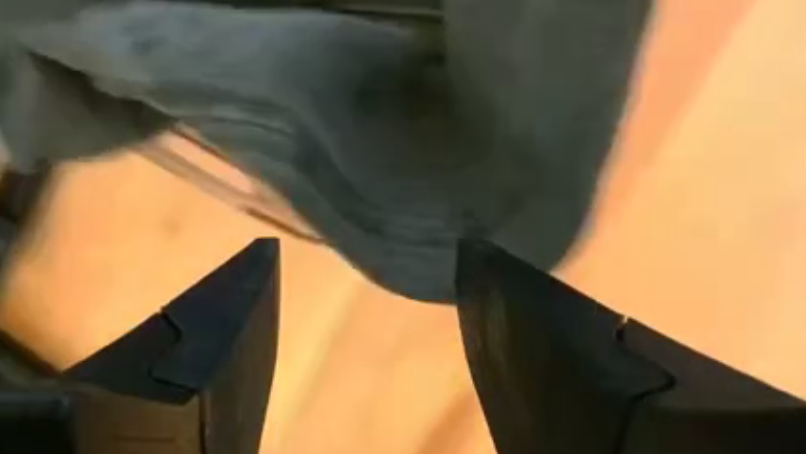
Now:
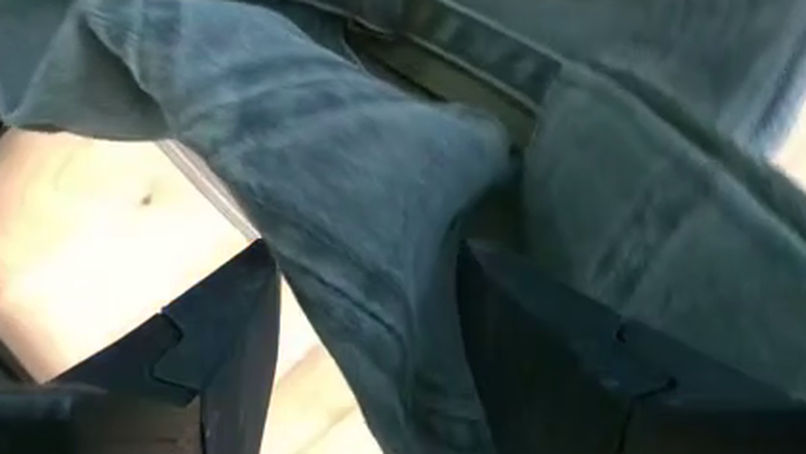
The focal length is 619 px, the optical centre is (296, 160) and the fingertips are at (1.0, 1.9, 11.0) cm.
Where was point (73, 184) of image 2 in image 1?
[108, 235]
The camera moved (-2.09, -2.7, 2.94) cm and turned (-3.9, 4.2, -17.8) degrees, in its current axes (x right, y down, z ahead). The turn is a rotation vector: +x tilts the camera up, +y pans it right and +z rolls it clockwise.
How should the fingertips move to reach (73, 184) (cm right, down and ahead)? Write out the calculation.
Match in image 1: (108, 235)
Lens distortion: small
Corrected for the turn = (108, 235) rotated by (3.9, -4.2, 17.8) degrees = (51, 125)
Disparity in y = 125 − 184 = -59 px
Pixels from centre = 125 − 160 = -35 px
Depth = (focal length × move down − pixels from centre × move ahead) ÷ disparity = (619 × (-2.7) − (-35) × 2.94) ÷ (-59) = (-1671.3 − (-102.9)) ÷ (-59) = -1568.4 ÷ (-59) = 26.6 cm
Right of the camera = (x − centre x) × depth ÷ focal length = (73 − 296) × 26.6 ÷ 619 = -9.6 cm
Down from the camera = (y − centre y) × depth ÷ focal length = (184 − 160) × 26.6 ÷ 619 = 1.0 cm
From the fingertips = (right, down, depth) − fingertips = (-9.6, 1.0, 26.6) − (1.0, 1.9, 11.0) = (-10.6, -0.9, 15.6) cm
Would the fingertips close on that exact spot? no
